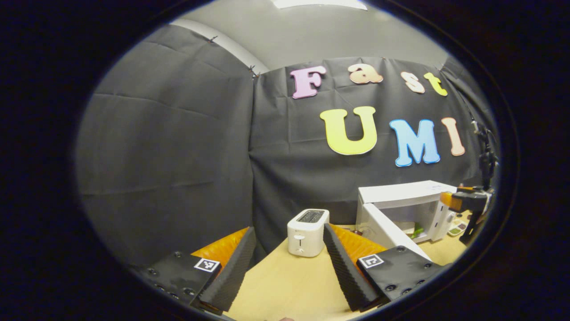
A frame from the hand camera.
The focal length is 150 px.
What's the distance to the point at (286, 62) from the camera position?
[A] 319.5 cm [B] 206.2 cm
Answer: B
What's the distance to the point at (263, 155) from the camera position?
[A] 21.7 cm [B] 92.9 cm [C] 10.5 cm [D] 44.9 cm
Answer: B
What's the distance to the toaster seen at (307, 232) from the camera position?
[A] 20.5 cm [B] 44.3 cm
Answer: B
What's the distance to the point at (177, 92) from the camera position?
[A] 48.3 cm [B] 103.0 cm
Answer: A
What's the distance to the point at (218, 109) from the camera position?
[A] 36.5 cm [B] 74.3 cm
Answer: B
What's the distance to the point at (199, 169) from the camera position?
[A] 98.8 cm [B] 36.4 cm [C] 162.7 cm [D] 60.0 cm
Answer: D
